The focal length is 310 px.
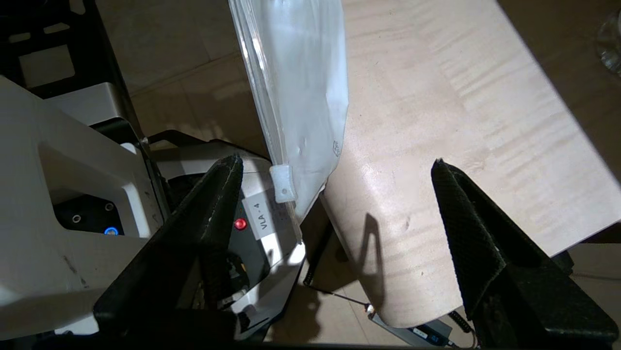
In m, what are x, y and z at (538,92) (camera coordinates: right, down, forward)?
(0.194, -0.069, 0.263)

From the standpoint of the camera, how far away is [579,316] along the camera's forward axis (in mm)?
60

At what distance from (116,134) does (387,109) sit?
34.0 cm

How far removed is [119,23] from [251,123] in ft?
2.078

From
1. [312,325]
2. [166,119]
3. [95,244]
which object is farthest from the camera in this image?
[166,119]

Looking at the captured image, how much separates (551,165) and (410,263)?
0.143 metres

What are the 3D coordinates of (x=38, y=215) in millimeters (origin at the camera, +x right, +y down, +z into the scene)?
(-156, 24, 178)

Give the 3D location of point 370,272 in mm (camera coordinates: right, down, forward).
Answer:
(46, 75, 239)

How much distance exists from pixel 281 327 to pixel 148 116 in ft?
2.676

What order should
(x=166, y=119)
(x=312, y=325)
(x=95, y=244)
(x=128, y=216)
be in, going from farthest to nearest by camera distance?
(x=166, y=119), (x=312, y=325), (x=128, y=216), (x=95, y=244)

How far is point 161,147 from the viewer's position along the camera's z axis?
0.808 meters

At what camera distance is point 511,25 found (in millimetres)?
277

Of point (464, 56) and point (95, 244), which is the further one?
point (464, 56)

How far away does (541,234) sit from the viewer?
23.7 centimetres

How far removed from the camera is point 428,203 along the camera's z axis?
0.785ft

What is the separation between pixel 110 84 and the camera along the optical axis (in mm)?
399

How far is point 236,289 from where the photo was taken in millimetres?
736

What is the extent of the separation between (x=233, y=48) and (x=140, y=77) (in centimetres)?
34.3

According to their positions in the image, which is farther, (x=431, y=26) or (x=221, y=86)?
(x=221, y=86)

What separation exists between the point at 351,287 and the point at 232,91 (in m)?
0.763

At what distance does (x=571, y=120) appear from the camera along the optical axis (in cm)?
25.8

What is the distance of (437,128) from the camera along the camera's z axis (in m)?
0.253
